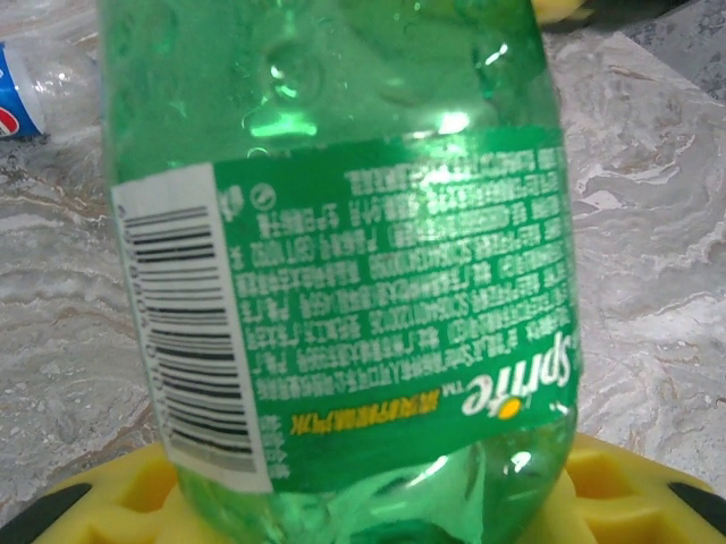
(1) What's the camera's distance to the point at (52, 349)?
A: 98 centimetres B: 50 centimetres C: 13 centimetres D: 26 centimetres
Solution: D
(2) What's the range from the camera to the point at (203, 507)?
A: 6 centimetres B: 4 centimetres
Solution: A
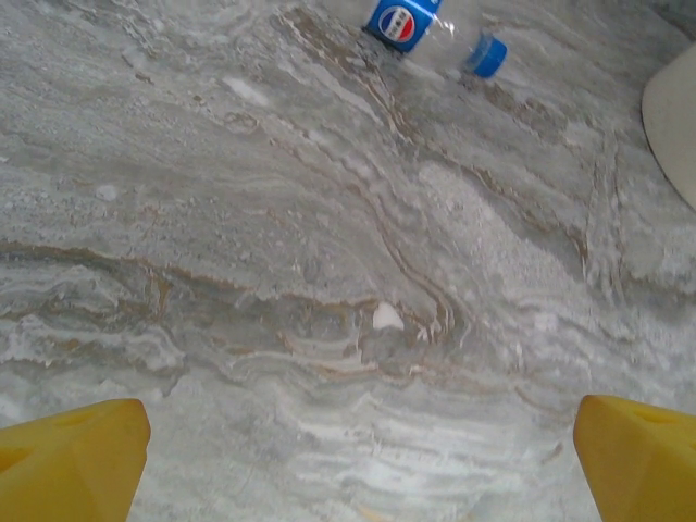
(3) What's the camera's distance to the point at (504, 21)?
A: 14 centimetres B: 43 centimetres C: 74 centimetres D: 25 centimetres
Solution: B
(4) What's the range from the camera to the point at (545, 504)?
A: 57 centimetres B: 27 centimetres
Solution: B
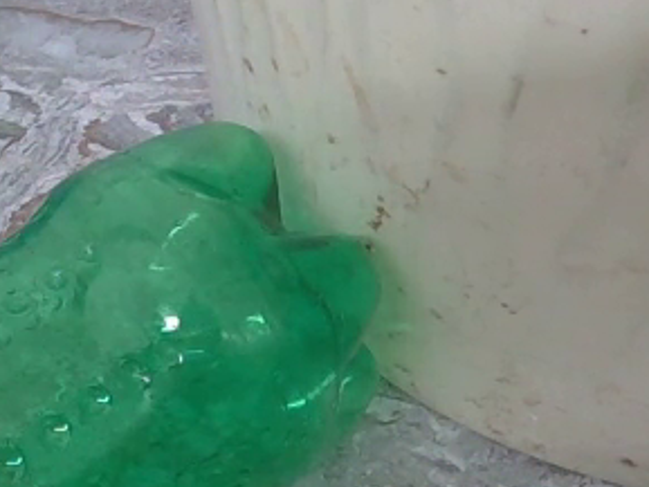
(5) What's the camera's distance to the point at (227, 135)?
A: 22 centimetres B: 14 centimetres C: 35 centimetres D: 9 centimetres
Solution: B
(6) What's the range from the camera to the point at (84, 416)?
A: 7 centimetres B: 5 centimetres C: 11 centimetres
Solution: C
